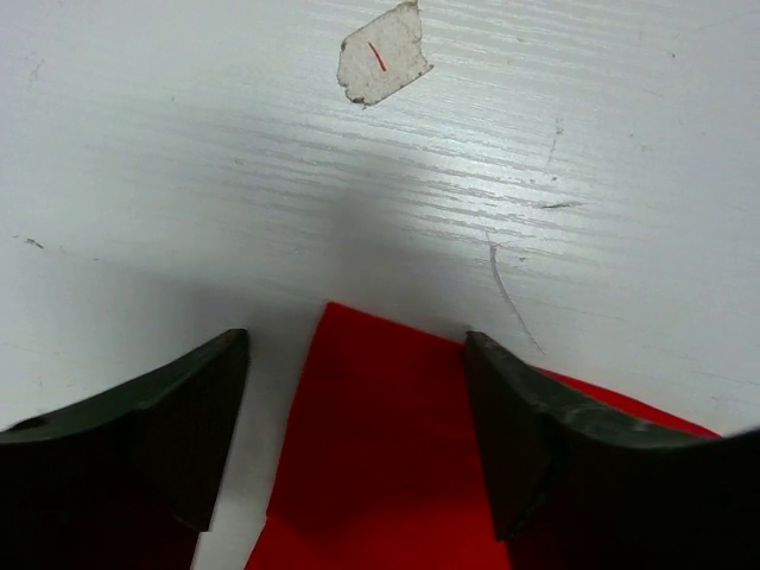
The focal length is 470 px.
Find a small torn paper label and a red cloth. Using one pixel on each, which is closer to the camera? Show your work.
Small torn paper label: at (381, 56), depth ~ 13.5 cm
Red cloth: at (378, 483), depth ~ 15.9 cm
Depths: 13.5 < 15.9
Answer: small torn paper label
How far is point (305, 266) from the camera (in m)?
0.147
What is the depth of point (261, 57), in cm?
13.5
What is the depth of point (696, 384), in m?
0.153
